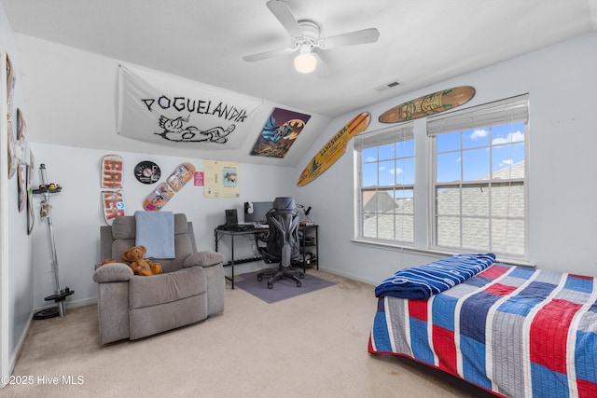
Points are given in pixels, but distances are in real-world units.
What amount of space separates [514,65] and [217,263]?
131 inches

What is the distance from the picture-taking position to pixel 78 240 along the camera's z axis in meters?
3.07

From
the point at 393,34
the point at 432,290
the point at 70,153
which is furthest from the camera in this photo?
the point at 70,153

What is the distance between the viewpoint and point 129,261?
2.60 m

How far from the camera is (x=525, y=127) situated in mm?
2553

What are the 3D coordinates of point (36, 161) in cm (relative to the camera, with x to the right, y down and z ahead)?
(-270, -38, 288)

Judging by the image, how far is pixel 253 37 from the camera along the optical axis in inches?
84.8

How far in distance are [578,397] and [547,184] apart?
5.85ft

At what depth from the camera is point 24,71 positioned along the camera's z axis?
7.62 feet

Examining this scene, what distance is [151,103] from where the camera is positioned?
2906 millimetres

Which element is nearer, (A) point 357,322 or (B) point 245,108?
(A) point 357,322

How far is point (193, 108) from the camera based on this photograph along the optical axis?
124 inches

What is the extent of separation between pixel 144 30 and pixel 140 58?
46 cm

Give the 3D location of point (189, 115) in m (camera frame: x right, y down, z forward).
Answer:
(-1.25, -0.97, 3.22)

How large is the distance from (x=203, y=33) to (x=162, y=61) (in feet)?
2.09

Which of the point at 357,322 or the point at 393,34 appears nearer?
the point at 393,34

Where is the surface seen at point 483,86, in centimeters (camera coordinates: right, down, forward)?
(182, -111, 274)

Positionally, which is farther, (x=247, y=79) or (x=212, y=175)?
(x=212, y=175)

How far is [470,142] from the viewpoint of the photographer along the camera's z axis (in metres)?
2.91

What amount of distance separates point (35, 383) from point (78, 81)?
237cm

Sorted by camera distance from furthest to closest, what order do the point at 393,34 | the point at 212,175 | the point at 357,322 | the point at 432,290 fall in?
the point at 212,175 > the point at 357,322 > the point at 393,34 > the point at 432,290

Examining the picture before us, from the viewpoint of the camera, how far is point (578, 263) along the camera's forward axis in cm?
224

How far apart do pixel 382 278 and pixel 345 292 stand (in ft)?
1.79
